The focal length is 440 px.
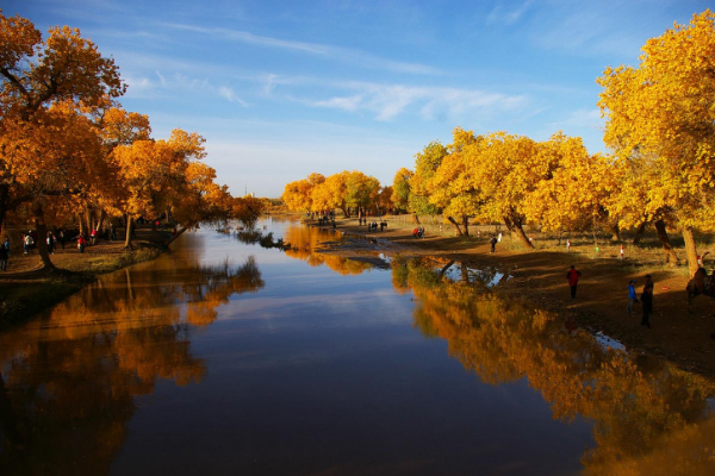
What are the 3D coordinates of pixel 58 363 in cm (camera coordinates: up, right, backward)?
(-338, -802, -1195)

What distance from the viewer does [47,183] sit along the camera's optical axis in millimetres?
18719

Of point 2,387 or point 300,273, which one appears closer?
point 2,387

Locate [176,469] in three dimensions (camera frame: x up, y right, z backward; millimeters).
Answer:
(-3794, -2955, -7277)

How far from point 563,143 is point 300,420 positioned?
27.3 m

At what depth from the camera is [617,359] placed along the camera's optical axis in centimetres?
1199

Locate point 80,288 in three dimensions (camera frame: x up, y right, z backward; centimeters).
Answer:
(-259, -1416, -2272)

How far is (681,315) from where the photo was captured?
14391 mm

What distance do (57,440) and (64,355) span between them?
5375 mm

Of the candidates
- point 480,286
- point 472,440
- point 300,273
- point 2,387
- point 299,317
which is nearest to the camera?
point 472,440

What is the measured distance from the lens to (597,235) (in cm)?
4422

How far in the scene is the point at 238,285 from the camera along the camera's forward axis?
81.1 feet

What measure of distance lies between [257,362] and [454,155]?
3575 cm

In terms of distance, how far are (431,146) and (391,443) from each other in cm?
4938

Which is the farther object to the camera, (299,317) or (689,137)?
(299,317)

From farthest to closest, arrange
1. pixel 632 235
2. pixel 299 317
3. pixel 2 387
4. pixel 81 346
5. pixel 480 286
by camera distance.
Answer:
pixel 632 235 → pixel 480 286 → pixel 299 317 → pixel 81 346 → pixel 2 387

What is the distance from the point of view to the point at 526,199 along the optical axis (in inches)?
1088

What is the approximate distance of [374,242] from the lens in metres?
51.2

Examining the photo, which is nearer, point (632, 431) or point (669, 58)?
point (632, 431)

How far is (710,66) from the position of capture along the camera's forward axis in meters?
13.9

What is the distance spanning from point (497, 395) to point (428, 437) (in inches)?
103

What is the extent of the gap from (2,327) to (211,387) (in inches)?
394

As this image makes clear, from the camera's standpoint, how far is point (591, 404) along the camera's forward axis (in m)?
9.52
